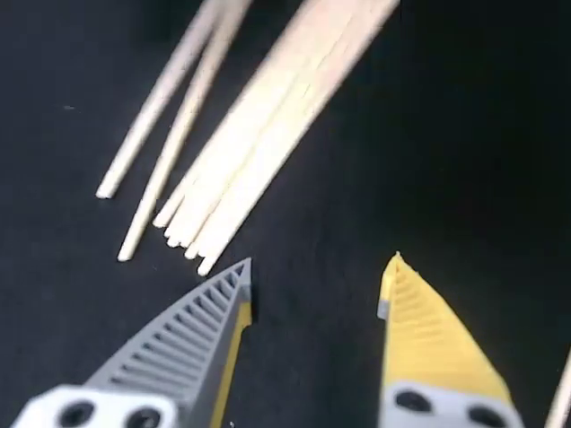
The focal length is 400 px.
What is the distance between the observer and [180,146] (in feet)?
0.735

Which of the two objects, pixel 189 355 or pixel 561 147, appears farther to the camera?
pixel 561 147

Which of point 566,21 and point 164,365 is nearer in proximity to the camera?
point 164,365

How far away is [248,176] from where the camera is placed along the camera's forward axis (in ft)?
0.721

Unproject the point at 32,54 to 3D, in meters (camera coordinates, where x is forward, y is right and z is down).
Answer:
(0.236, -0.148, -0.093)

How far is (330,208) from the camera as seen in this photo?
217 millimetres

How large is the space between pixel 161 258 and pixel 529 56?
0.222 m

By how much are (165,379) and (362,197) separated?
15.4 centimetres

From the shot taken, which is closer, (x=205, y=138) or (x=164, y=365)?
(x=164, y=365)

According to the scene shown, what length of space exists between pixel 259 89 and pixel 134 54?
7.6 cm

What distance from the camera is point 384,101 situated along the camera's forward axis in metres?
0.217

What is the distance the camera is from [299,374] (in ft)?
0.708

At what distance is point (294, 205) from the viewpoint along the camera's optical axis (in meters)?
0.218

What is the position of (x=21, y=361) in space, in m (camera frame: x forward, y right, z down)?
(0.230, -0.149, 0.083)

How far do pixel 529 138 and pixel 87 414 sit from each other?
0.224 meters

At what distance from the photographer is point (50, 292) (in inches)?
8.96

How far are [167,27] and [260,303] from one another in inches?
6.45

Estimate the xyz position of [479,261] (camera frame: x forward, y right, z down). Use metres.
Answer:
(0.211, 0.101, 0.025)

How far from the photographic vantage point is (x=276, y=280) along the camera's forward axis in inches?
8.55

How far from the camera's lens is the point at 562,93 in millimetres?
209

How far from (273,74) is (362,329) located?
5.70 inches
